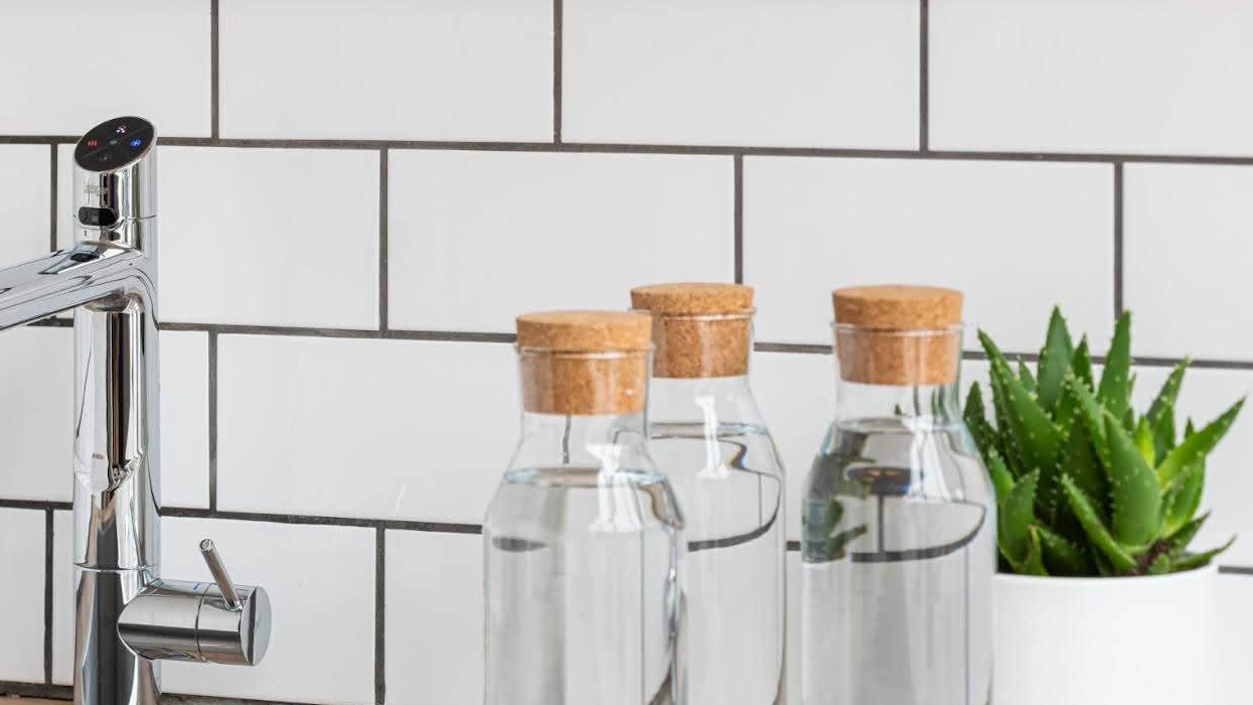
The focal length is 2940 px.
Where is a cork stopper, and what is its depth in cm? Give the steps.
Location: (583, 362)
Edges: (520, 360), (647, 363)
Span in pixels = √((647 − 520)² + (363 − 360)²) = 127 px
Real span ≈ 5.6 cm
Distance from the camera = focal length × real span ÷ span in pixels = 2940 × 5.6 ÷ 127 = 129.6 cm
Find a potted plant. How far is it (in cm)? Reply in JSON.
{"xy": [1100, 595], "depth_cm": 143.7}
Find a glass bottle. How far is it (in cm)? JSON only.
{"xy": [585, 647], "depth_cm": 130.5}
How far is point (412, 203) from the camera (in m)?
1.690
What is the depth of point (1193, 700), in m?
1.456
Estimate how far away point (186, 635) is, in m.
1.625
